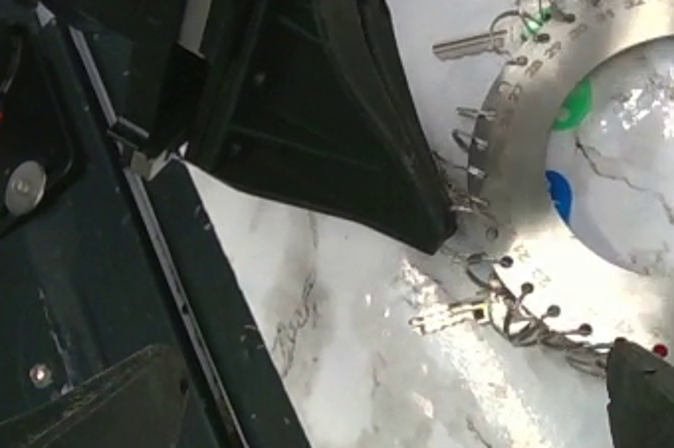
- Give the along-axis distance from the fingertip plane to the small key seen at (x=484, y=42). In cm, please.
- The small key seen at (x=484, y=42) lies ahead of the gripper tips, along the gripper axis, by 18.1 cm.
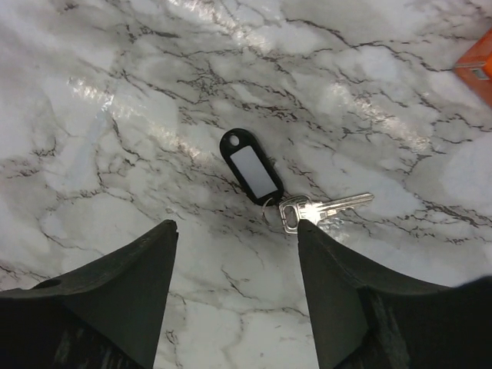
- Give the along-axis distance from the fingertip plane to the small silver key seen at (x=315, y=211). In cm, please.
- The small silver key seen at (x=315, y=211) lies ahead of the gripper tips, along the gripper axis, by 2.0 cm.
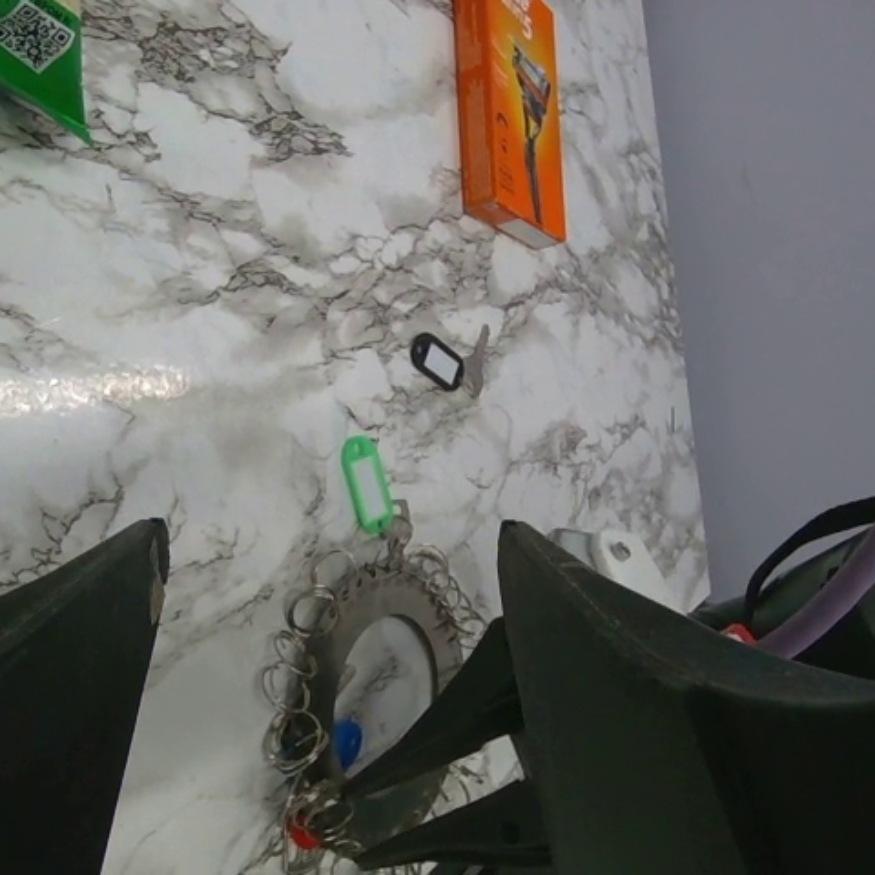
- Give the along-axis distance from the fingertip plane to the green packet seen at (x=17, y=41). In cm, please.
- The green packet seen at (x=17, y=41) lies ahead of the gripper tips, along the gripper axis, by 13.6 cm.
